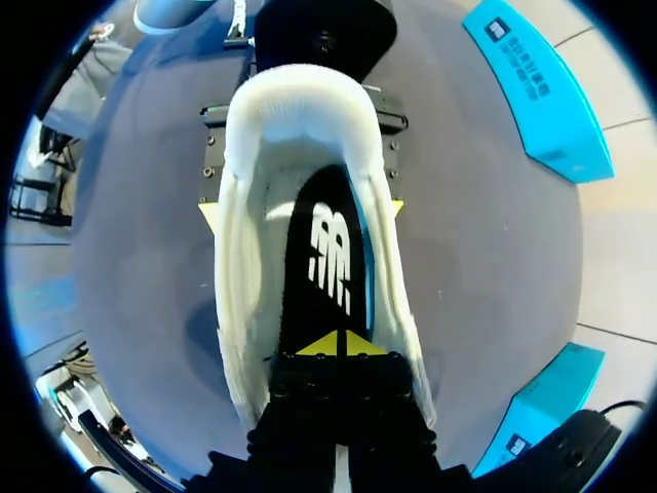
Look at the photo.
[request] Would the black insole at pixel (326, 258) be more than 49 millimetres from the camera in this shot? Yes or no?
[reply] yes
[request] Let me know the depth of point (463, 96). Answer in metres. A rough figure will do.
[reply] 0.19 metres from the camera.
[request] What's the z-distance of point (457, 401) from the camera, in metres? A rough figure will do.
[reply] Looks like 0.20 metres.
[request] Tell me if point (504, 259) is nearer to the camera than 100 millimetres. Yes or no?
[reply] no
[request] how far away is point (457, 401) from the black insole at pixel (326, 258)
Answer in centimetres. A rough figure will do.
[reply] Looks like 25 centimetres.
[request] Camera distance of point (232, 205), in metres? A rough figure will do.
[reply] It's 0.07 metres away.
